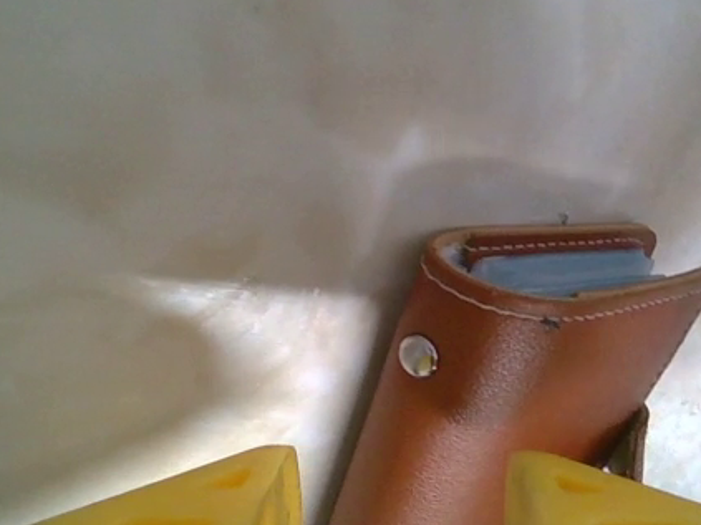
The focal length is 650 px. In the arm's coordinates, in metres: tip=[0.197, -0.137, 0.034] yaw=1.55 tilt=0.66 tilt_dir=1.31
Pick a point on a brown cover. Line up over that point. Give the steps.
Brown cover: at (539, 373)
Going straight down, the gripper lands at: (319, 382)
Error right in the image ≈ 0.027 m
Error up in the image ≈ 0.005 m
Image right, in the arm's axes = (cos(yaw), sin(yaw)) = (cos(1.55), sin(1.55)) = (0.021, 1.000)
Image up, in the arm's axes = (-sin(yaw), cos(yaw)) = (-1.000, 0.021)
Move = error right * image right + error up * image up = 0.027 * (0.021, 1.000) + 0.005 * (-1.000, 0.021) = (-0.004, 0.027) m
New position = tip + move = (0.197, -0.137) + (-0.004, 0.027) = (0.193, -0.110) m
Distance to move = sqrt((-0.004)^2 + 0.027^2) = 0.027 m
Already lined up (within 0.02 m)? 0.027 >= 0.02, so no
